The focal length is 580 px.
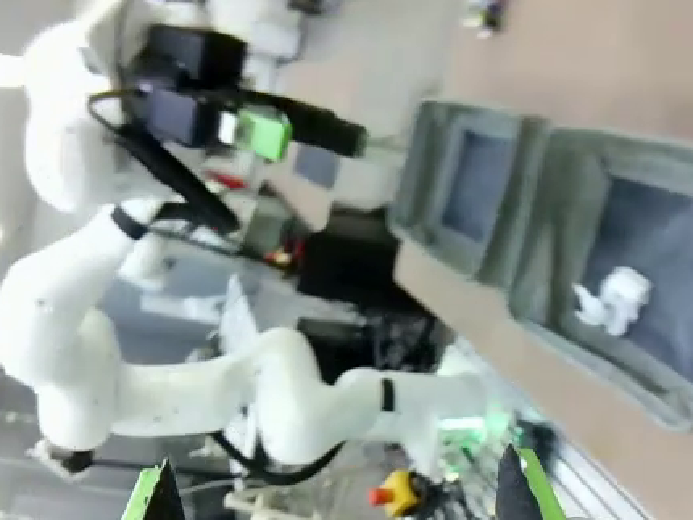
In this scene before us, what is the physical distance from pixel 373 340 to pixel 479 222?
2.273 meters

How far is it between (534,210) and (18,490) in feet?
12.608

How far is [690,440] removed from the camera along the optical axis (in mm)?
453

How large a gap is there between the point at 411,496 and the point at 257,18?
586.9cm

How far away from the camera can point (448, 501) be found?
100.1 cm

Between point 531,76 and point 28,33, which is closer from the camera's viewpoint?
point 531,76

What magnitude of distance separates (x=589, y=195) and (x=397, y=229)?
1.236ft

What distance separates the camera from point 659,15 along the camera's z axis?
0.557 meters

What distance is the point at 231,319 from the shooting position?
8.910 feet

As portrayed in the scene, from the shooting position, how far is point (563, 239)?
25.02 inches

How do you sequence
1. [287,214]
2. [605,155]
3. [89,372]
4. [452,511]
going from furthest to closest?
[287,214]
[452,511]
[89,372]
[605,155]

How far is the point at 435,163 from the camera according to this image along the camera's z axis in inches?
37.71

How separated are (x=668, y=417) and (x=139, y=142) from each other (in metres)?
0.454

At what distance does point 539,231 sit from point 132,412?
0.612m

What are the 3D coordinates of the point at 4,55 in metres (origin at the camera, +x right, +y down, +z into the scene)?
(-2.585, -1.651, 3.852)

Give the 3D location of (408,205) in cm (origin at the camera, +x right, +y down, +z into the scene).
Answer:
(10.1, -9.0, 96.2)

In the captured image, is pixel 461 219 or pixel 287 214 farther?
pixel 287 214

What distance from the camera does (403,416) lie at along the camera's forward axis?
0.931m

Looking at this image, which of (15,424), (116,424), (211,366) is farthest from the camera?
(15,424)

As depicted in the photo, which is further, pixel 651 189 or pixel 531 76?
pixel 531 76

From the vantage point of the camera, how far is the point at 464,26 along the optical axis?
98.5 cm

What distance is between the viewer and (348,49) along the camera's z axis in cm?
464.5

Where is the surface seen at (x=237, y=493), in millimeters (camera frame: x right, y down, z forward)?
(-441, 953, 2267)
